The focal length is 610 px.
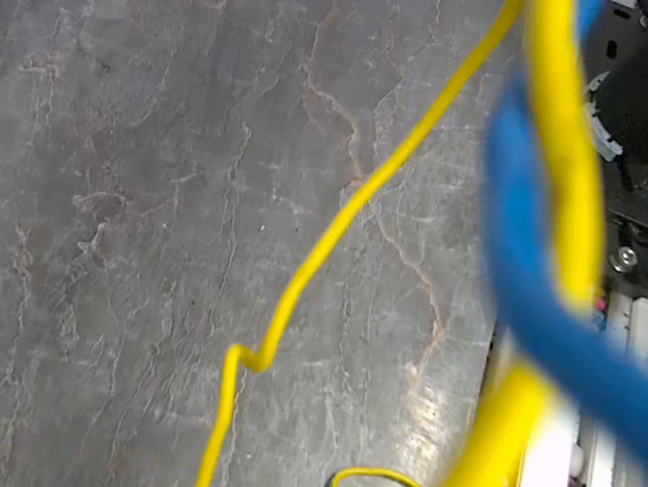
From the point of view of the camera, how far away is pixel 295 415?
0.913 ft

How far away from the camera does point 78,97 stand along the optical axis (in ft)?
1.043

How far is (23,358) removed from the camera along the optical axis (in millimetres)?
253

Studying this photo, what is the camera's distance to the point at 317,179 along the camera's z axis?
33.6 cm

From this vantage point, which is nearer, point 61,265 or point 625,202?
point 61,265

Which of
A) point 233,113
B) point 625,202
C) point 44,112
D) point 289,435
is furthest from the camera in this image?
point 625,202

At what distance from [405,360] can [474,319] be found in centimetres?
4.4

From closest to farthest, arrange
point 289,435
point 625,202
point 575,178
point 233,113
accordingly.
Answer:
point 575,178
point 289,435
point 233,113
point 625,202

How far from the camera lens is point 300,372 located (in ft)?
0.944

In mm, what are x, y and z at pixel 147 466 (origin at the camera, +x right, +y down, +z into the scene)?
(-75, 88, 251)

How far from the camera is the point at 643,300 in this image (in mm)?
355

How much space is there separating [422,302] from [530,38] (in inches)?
9.73

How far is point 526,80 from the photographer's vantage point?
0.080 m

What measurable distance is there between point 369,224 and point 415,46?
12.8 cm

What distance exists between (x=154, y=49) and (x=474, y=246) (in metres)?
0.206

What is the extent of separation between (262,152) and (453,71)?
5.38 inches

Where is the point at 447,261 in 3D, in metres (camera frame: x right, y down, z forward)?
(0.060, 0.008, 0.336)

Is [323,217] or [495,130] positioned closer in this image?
[495,130]

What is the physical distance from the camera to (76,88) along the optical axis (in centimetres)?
32.0

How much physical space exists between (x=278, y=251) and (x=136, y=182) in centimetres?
8.1

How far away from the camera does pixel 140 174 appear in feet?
1.011

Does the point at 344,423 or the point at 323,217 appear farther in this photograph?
the point at 323,217

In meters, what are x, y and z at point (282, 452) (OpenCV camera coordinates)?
(-0.020, 0.085, 0.270)
